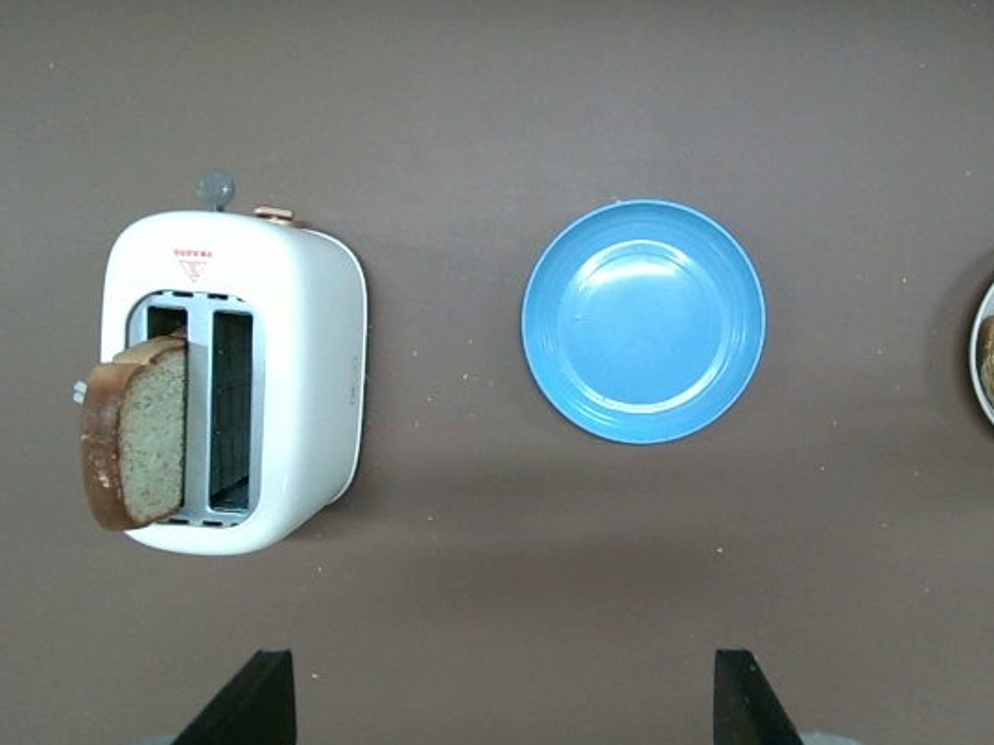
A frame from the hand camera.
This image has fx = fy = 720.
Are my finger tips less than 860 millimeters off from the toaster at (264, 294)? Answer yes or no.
yes
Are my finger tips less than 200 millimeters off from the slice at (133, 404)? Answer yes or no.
no
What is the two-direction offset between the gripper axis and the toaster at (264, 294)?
left 169 millimeters, up 100 millimeters
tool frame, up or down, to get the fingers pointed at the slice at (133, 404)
up
